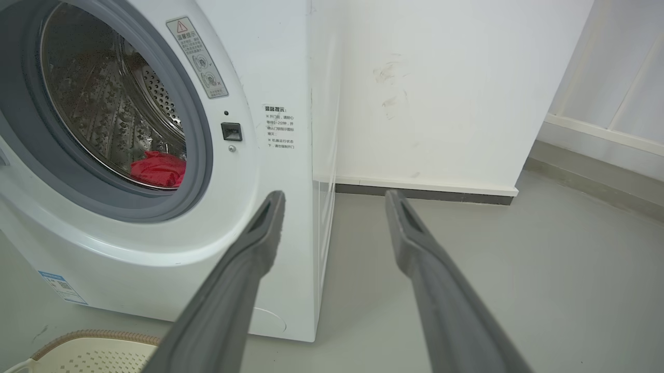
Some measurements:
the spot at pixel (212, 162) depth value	336 millimeters
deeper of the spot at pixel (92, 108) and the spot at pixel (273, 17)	The spot at pixel (92, 108)
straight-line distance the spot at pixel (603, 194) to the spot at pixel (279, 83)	1406 millimeters
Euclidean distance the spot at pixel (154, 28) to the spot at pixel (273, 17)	135 millimeters
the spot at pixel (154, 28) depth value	254 millimeters
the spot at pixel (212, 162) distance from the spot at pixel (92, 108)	359 millimeters
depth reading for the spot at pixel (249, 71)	249 millimeters
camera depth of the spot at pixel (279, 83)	252 millimeters
